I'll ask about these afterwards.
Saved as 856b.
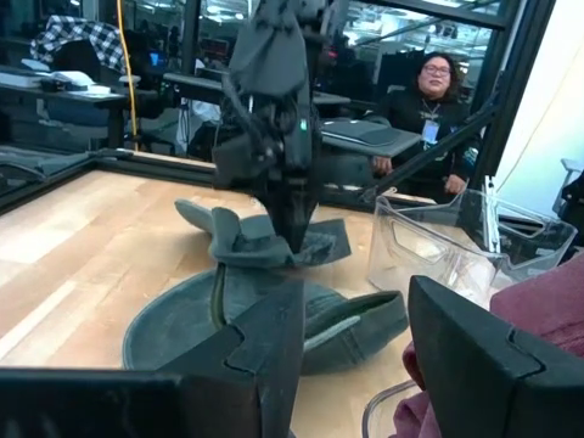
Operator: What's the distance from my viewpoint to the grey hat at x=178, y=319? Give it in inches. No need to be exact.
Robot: 15 in
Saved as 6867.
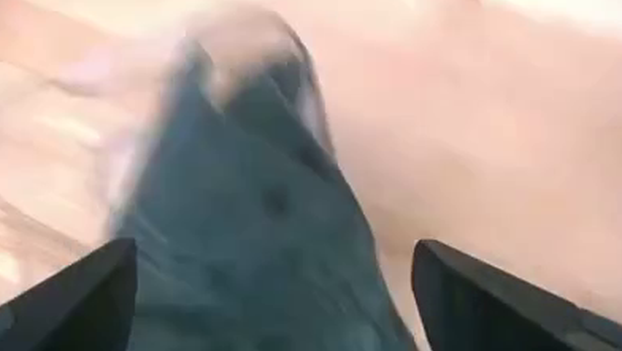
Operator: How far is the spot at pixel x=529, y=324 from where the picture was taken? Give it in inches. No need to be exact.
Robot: 3 in
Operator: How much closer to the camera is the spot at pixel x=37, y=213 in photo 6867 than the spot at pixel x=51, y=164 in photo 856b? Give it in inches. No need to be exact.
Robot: 14 in
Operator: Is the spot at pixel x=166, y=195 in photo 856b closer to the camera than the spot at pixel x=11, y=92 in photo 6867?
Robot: No
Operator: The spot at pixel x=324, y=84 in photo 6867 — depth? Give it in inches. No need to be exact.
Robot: 13 in
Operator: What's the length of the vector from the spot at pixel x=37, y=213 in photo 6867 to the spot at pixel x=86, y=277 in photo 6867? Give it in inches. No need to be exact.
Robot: 12 in
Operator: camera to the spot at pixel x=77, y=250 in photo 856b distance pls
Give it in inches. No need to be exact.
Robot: 19 in
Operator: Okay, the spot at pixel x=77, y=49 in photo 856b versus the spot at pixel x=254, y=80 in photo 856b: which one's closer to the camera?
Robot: The spot at pixel x=254, y=80 in photo 856b
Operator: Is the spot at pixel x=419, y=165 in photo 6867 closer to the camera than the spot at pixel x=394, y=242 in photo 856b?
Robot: Yes
